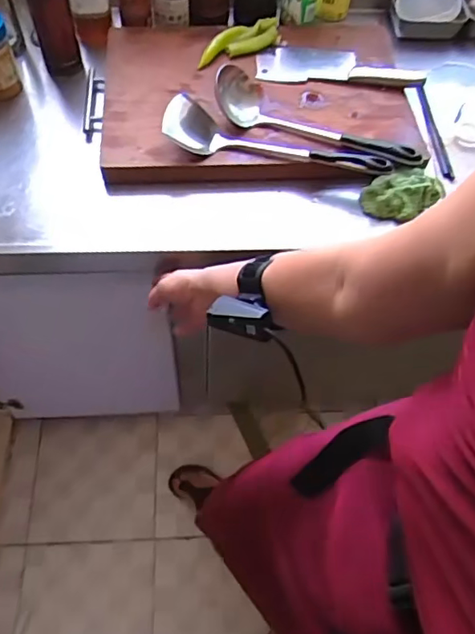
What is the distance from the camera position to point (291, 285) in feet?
1.76

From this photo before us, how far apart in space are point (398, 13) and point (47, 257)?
0.74 metres

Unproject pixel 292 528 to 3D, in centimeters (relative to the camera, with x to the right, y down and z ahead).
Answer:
(6.6, 25.5, 68.4)

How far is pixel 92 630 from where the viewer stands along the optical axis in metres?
1.22

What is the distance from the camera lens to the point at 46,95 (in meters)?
0.90

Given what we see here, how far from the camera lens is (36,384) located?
1.07 metres

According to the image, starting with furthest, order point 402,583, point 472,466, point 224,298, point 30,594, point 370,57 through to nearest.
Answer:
point 30,594
point 370,57
point 224,298
point 402,583
point 472,466

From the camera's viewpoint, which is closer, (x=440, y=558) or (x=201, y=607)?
(x=440, y=558)

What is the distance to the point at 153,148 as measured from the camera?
0.79 metres

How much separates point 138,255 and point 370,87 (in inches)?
18.39

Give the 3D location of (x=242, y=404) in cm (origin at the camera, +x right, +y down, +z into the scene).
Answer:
(1.2, 21.0, 134.8)

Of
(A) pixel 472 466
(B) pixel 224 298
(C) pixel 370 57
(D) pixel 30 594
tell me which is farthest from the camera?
(D) pixel 30 594

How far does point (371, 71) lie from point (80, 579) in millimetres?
1193

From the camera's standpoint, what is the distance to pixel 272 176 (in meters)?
0.80

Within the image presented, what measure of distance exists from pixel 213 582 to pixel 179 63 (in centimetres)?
108.4

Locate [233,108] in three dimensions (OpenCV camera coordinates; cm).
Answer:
(-0.6, -30.4, 78.3)

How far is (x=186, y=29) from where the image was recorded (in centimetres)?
92.6

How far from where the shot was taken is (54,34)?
33.38 inches

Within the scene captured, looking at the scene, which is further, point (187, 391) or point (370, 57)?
point (187, 391)

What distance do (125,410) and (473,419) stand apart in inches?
42.08

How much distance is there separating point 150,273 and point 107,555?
2.594 ft

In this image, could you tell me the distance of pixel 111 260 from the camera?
76.0 centimetres

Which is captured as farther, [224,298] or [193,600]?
[193,600]
